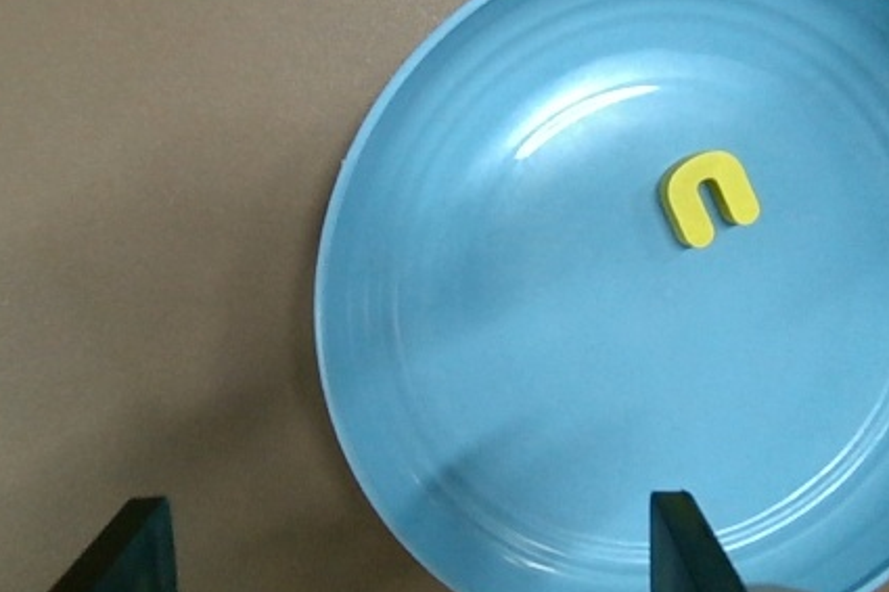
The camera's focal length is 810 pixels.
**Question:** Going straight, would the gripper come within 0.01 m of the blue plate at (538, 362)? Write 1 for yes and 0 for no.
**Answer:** 0

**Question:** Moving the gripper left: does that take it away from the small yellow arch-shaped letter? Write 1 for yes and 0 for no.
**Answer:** 1

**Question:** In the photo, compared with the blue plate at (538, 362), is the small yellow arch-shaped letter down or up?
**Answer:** up

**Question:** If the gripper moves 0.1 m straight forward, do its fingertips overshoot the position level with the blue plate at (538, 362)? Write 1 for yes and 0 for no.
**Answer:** 1

